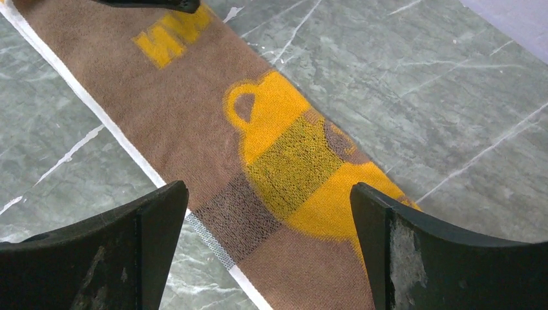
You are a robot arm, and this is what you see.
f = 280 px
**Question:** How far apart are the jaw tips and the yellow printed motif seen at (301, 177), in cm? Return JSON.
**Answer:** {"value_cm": 6.2}

